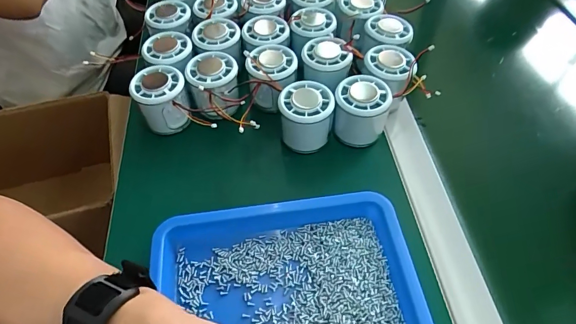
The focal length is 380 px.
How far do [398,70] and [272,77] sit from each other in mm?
135

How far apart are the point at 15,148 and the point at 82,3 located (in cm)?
28.1

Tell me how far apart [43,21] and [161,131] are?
1.058 feet

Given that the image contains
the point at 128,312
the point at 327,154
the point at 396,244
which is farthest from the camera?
the point at 327,154

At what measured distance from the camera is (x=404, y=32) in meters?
0.439

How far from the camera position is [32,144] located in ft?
2.119

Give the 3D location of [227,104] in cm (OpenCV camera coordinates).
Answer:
(-6.6, -6.3, 41.5)

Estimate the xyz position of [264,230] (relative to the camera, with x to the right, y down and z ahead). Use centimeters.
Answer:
(-2.2, 6.4, 35.6)

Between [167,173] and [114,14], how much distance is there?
1.730 ft

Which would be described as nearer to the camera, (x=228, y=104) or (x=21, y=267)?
(x=21, y=267)

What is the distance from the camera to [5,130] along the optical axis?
628 millimetres

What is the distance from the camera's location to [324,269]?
33.5cm

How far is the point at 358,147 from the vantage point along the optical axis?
420mm

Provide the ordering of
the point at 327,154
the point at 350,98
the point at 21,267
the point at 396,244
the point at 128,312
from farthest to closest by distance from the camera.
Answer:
the point at 327,154 → the point at 350,98 → the point at 396,244 → the point at 21,267 → the point at 128,312

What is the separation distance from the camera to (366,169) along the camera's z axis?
0.443 metres

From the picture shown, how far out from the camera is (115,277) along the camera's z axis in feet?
0.818

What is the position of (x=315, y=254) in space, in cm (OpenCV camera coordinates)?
(2.5, 8.3, 34.3)

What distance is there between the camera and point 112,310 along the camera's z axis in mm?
229

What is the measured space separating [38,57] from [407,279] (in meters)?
0.644

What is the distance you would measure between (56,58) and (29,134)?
0.135 metres

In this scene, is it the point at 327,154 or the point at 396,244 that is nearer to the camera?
the point at 396,244

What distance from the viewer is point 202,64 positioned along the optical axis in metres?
0.425
